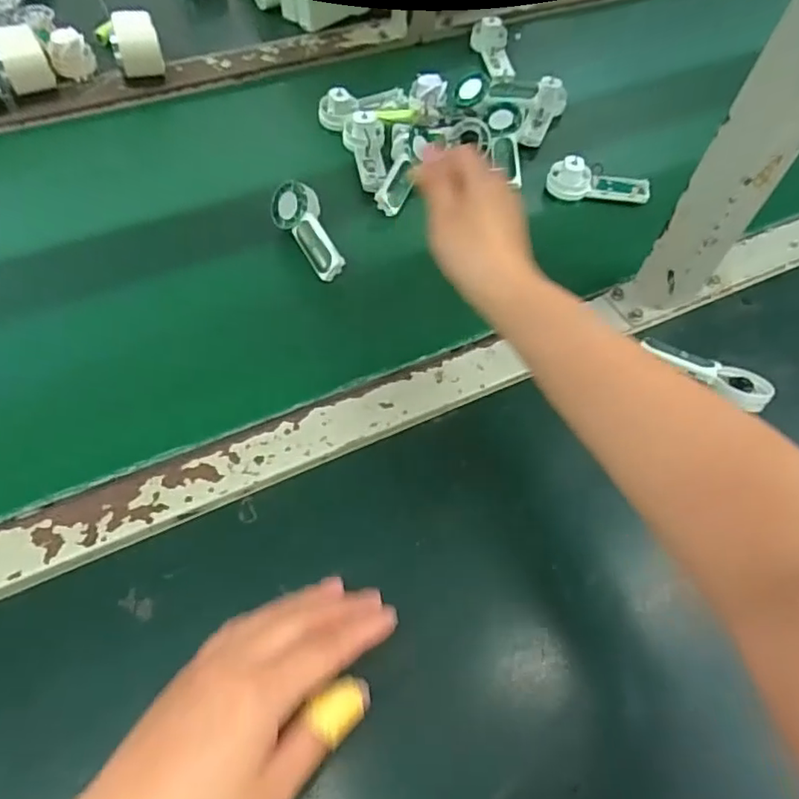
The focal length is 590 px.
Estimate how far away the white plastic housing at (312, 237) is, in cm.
48.7
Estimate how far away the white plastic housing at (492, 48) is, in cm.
65.0
